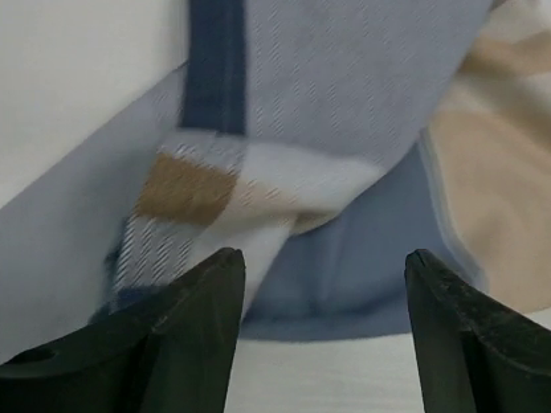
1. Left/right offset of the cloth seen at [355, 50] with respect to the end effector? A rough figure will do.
12 millimetres to the right
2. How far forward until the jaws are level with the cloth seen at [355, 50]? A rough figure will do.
152 millimetres
